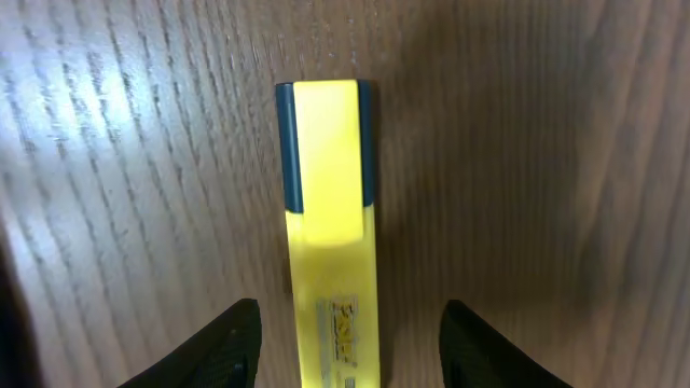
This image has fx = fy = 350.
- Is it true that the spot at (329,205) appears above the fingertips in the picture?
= yes
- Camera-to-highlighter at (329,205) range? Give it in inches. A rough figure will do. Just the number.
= 4
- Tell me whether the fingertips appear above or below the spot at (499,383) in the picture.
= above
